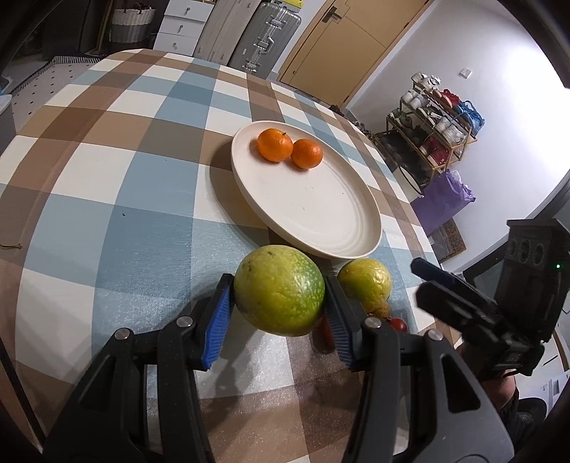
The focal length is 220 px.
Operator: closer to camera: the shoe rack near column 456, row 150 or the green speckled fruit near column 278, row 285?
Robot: The green speckled fruit, I think.
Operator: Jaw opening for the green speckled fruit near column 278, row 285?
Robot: About 4.6 centimeters across.
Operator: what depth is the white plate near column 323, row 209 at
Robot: Somewhere near 26.3 centimeters.
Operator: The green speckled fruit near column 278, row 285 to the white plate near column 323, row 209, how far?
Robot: It comes to 17.9 centimeters.
